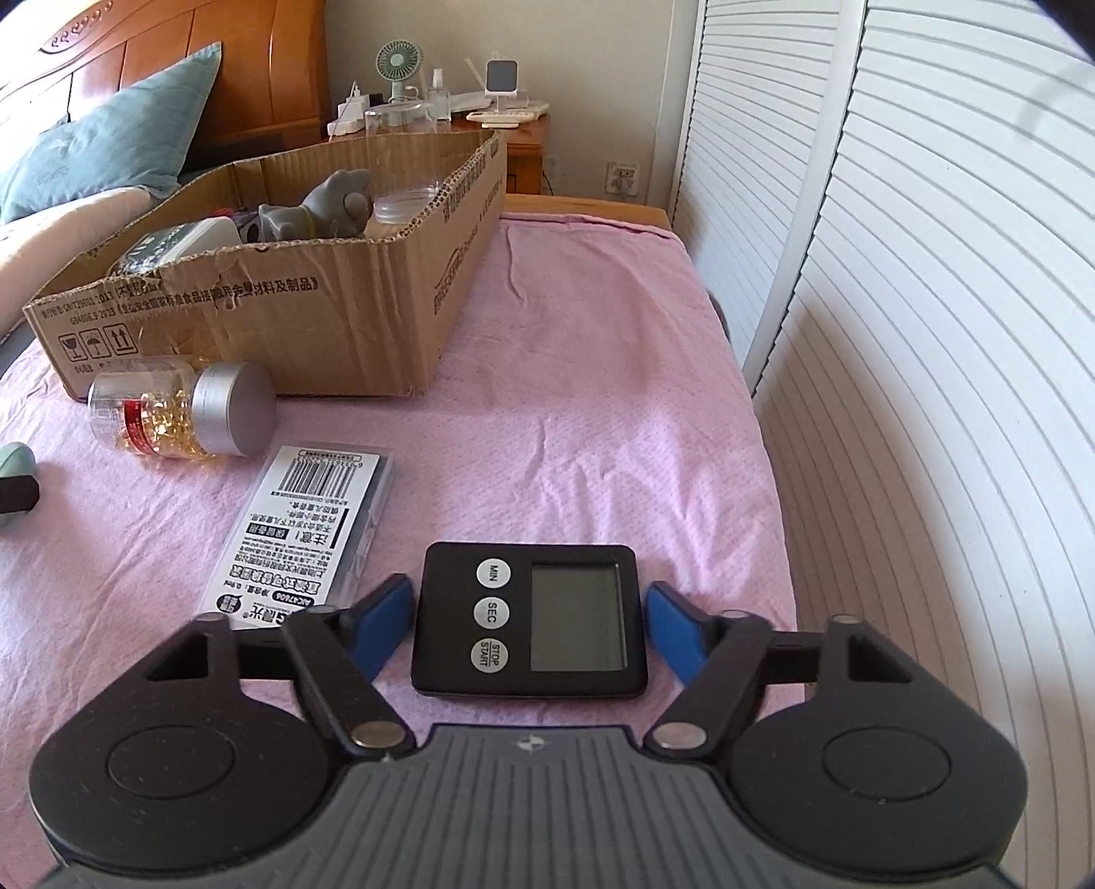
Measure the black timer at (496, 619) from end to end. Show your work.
True span ~ 6.1 cm
Edge pixels: (416, 618), (643, 622)
Apparent span = sqrt((643 - 416)**2 + (622 - 618)**2) = 227 px
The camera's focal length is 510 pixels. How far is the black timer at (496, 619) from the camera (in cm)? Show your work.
Depth = focal length * true span / apparent span = 510 * 6.1 / 227 = 13.7 cm
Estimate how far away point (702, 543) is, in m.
0.168
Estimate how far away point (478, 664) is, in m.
0.124
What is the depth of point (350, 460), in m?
0.184
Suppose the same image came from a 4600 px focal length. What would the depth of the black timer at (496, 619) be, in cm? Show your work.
Depth = focal length * true span / apparent span = 4600 * 6.1 / 227 = 123.6 cm
